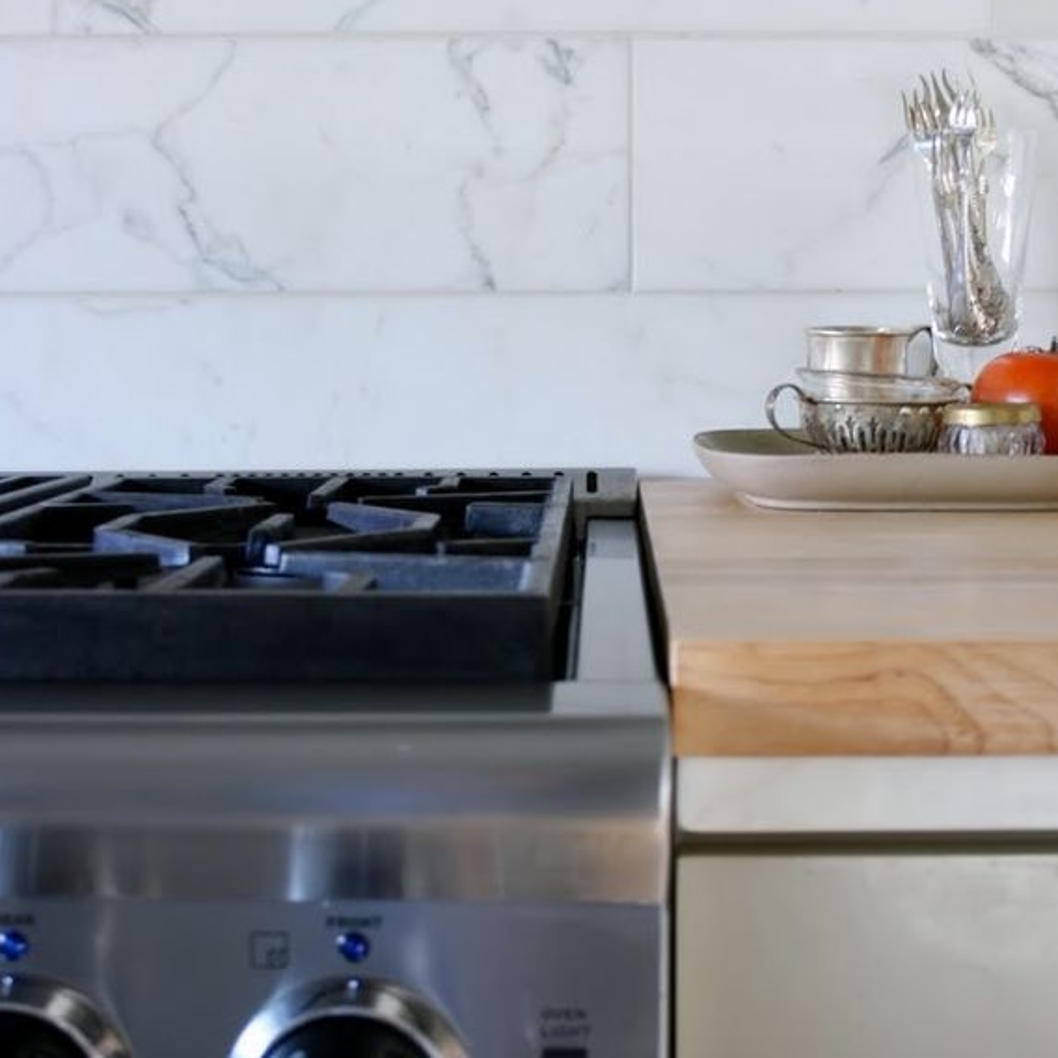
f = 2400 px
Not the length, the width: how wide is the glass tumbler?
6 centimeters
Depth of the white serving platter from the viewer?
126 centimeters
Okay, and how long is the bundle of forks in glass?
16 centimeters
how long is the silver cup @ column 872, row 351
7 centimeters
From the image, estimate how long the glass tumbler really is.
13 centimeters
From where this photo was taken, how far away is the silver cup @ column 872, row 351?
132 centimeters
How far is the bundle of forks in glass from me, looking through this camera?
138 centimeters
